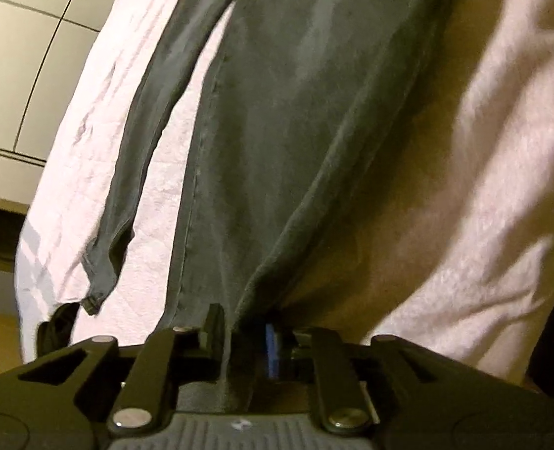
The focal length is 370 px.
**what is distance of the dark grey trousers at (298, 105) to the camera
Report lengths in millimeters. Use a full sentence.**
The dark grey trousers at (298, 105) has a depth from the camera of 179 millimeters.

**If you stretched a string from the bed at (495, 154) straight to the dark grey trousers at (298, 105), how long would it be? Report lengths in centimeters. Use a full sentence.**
The dark grey trousers at (298, 105) lies at a distance from the bed at (495, 154) of about 9.8 centimeters.

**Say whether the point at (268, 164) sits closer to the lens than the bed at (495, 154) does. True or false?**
false

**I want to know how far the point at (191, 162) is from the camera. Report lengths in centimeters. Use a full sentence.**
The camera sees the point at (191, 162) at a depth of 24.8 centimeters.

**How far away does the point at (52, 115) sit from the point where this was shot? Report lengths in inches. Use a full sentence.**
The range from the camera to the point at (52, 115) is 71.5 inches.

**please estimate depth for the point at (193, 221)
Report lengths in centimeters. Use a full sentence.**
In camera coordinates, the point at (193, 221) has a depth of 23.9 centimeters.

